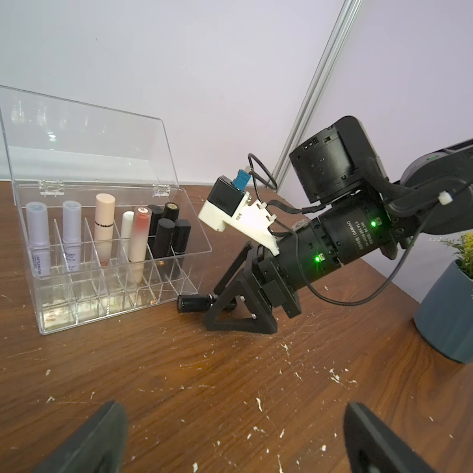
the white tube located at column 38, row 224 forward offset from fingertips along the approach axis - 7.1 in
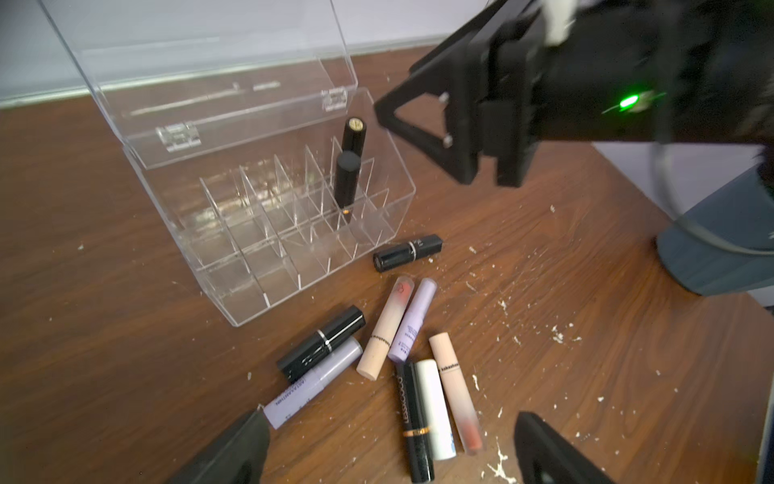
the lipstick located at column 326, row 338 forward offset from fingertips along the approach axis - 4.3 in
